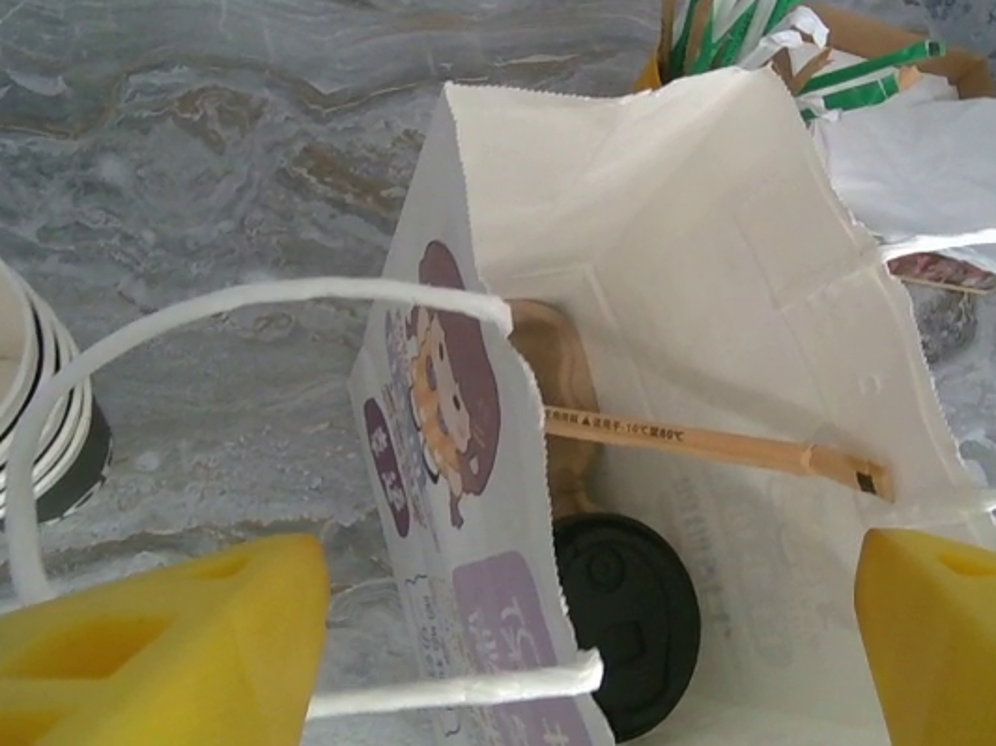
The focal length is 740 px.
1. Against the white dotted paper bag at (720, 249), is the round black lid at (630, 619) down or up in the picture?
down
2. Should the gripper move right or left so that it ends up farther from the round black lid at (630, 619)?
left
3. Is the paper-wrapped wooden stick at (711, 444) more than 10 centimeters from the gripper's fingertips in a straight line?
yes
4. Answer right or left: which side of the white dotted paper bag at (720, 249) is the gripper on in the image?
left
5. Would the fingertips move past the round black lid at (630, 619) with the gripper advancing 7 centimeters?
no
6. Can you tell me whether moving the gripper 8 centimeters forward would leave its fingertips short of the white dotted paper bag at (720, 249)?
yes
